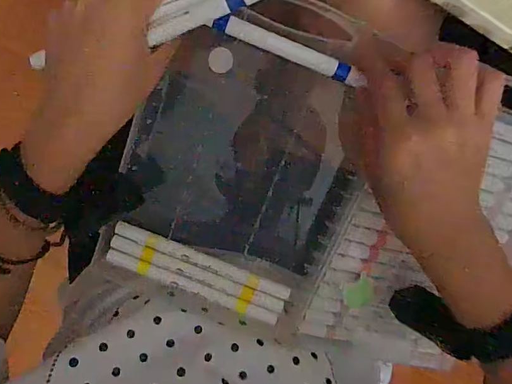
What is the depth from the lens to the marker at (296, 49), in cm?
30.5
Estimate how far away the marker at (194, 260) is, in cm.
36.4
